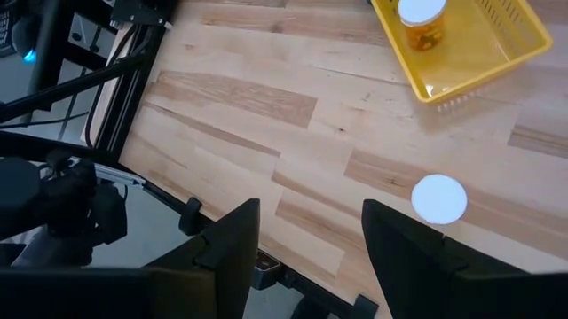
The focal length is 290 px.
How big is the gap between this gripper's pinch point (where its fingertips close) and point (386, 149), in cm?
27.4

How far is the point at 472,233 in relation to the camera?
0.984ft

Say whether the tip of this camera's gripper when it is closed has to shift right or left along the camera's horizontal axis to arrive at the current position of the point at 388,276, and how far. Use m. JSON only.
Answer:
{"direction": "right", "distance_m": 0.020}

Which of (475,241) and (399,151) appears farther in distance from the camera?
(399,151)

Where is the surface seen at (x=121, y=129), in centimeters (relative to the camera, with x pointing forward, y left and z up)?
(60.8, 34.6, 6.7)

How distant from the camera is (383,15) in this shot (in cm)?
32.8

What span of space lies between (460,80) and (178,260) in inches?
14.31

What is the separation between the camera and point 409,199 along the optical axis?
1.096ft

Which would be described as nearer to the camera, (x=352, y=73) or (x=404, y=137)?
(x=404, y=137)

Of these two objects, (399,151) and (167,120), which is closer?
(399,151)

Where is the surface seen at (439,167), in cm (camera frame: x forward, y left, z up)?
(32.4, -17.6, -0.7)

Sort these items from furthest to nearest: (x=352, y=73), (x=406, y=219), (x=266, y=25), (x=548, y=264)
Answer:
(x=266, y=25) → (x=352, y=73) → (x=548, y=264) → (x=406, y=219)

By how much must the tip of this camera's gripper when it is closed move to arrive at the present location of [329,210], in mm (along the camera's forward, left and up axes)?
(268, -49, -46)

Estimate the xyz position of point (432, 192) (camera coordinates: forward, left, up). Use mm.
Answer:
(265, -137, -29)

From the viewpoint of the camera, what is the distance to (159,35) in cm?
60.4

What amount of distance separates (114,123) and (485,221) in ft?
2.213

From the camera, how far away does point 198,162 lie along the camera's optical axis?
0.505 m

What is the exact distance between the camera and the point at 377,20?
0.387 meters

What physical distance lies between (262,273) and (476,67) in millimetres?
343

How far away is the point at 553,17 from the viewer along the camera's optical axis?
0.971 ft

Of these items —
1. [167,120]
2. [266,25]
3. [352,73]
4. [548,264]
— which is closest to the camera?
[548,264]

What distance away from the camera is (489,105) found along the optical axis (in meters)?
0.310

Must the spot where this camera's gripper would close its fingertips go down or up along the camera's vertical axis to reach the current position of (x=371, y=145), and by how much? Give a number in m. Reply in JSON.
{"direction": "up", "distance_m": 0.038}

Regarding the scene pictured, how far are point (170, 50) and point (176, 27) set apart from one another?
4.9cm

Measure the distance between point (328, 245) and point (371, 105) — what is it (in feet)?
0.625

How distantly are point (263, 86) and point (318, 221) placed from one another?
0.751 feet

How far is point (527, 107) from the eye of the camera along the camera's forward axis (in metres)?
0.294
